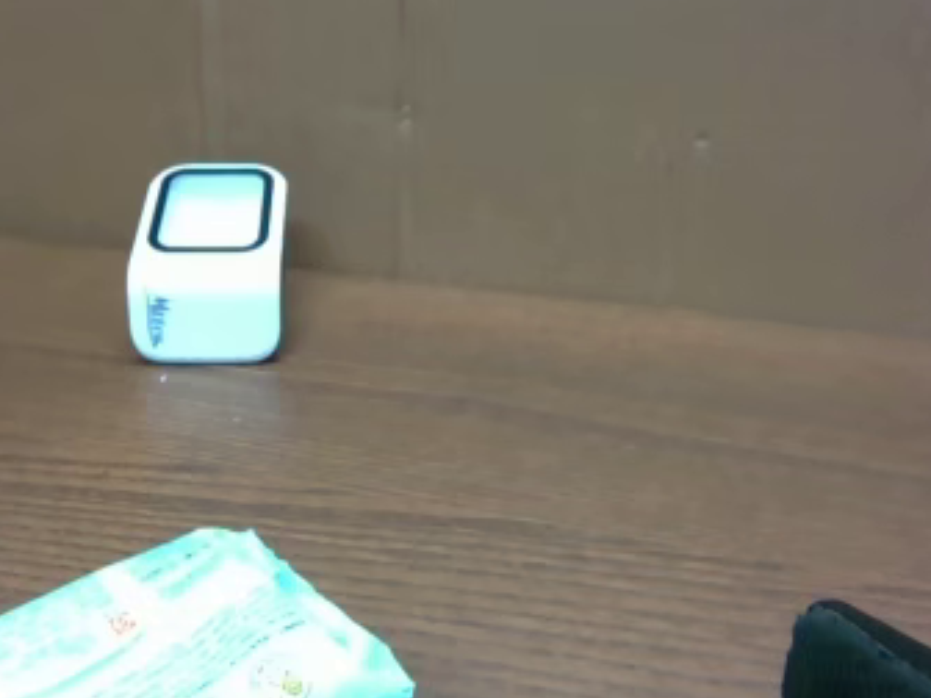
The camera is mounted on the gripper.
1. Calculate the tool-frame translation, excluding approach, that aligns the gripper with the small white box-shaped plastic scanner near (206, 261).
92 mm left and 119 mm down
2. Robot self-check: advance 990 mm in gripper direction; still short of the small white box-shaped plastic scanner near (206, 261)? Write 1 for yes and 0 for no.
0
